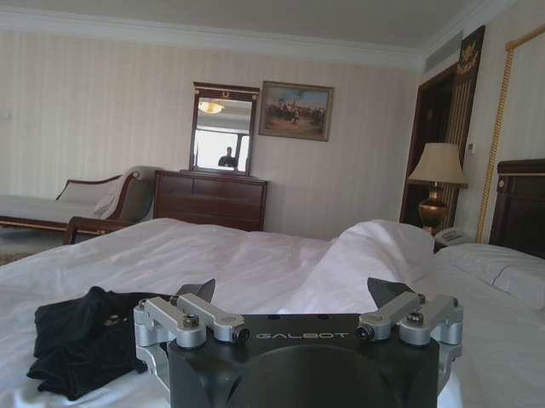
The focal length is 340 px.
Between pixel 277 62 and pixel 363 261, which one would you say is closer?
pixel 363 261

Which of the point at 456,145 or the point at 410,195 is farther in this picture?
the point at 410,195

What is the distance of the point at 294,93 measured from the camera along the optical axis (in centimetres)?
373.6

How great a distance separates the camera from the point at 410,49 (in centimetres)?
365.7

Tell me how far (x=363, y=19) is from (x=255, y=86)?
127.4 centimetres

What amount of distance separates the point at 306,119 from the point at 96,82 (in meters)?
2.391

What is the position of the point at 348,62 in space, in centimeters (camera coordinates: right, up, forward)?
(83.3, 162.4, 370.1)

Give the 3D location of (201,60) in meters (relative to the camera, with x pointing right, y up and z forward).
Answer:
(-0.800, 1.652, 3.721)

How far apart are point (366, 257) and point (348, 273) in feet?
0.117

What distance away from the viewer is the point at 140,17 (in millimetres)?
3535

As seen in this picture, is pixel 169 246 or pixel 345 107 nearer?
pixel 169 246

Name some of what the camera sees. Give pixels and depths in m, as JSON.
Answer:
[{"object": "T-shirt", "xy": [80, 339], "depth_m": 0.538}]

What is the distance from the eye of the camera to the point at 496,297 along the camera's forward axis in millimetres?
1303

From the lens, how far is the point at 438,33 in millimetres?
3196

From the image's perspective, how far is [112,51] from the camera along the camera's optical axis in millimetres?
3721

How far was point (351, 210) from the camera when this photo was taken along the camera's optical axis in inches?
152.16

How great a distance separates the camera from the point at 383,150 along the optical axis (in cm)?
379.1

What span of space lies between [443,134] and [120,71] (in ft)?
11.527
